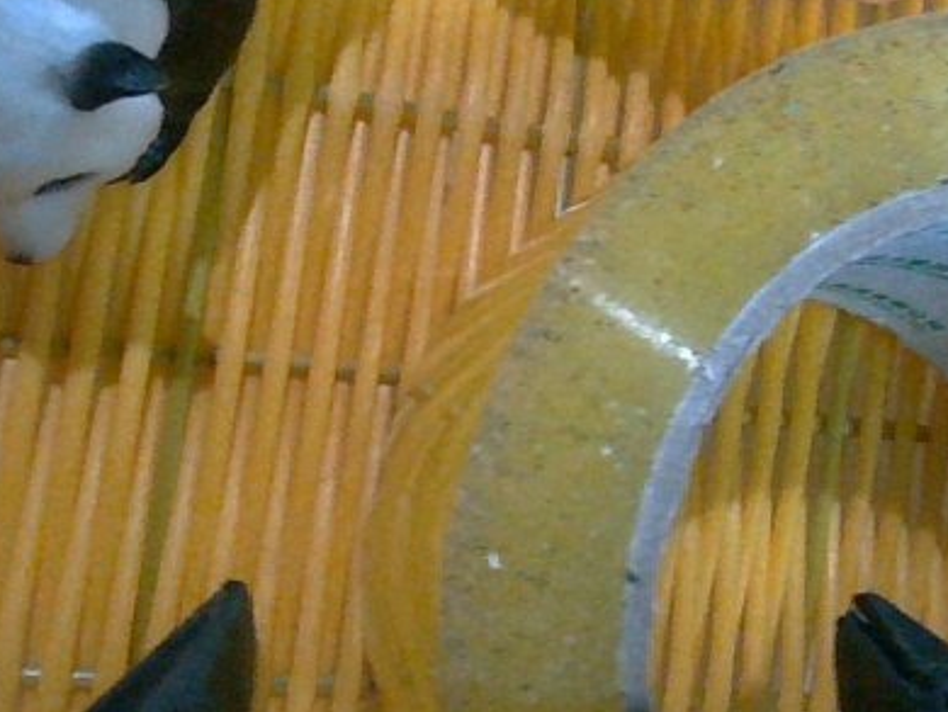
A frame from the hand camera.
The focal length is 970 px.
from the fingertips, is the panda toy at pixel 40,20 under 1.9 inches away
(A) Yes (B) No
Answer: B
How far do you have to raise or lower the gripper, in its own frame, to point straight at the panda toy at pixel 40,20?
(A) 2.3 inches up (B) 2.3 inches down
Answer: A
